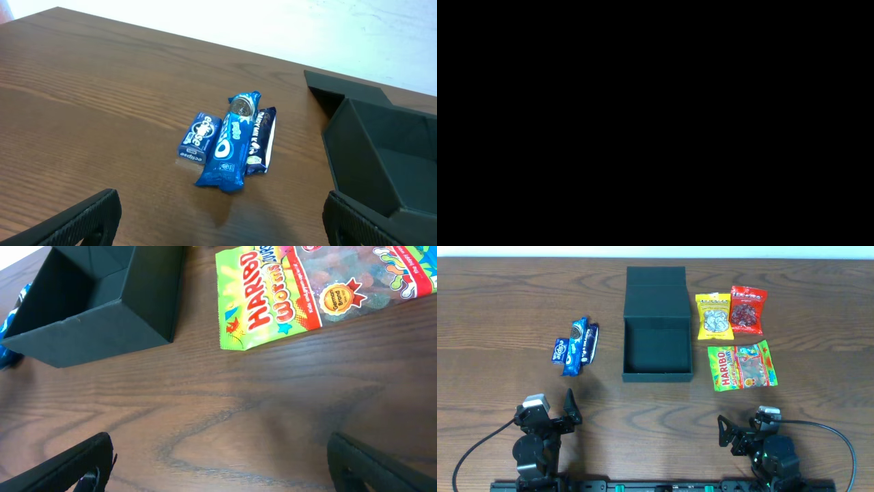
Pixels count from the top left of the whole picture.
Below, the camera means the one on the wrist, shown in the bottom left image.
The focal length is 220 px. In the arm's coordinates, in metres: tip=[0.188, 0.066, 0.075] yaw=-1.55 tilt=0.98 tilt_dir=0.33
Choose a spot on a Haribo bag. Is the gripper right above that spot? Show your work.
Haribo bag: at (314, 290)
Where the gripper would land: (264, 464)
Offset right in the picture ≈ 0.061 m
Offset up in the picture ≈ 0.135 m
Picture right, in the arm's axes = (cos(yaw), sin(yaw)) = (cos(-1.55), sin(-1.55)) = (0.021, -1.000)
Picture up, in the arm's axes = (-sin(yaw), cos(yaw)) = (1.000, 0.021)
Move = offset right * picture right + offset up * picture up = 0.061 * (0.021, -1.000) + 0.135 * (1.000, 0.021) = (0.136, -0.058) m
Goal = tip + move = (0.188, 0.066) + (0.136, -0.058) = (0.324, 0.008) m
Length of the move = sqrt(0.136^2 + (-0.058)^2) = 0.148 m
Lined up (within 0.02 m)? 0.148 >= 0.02, so no
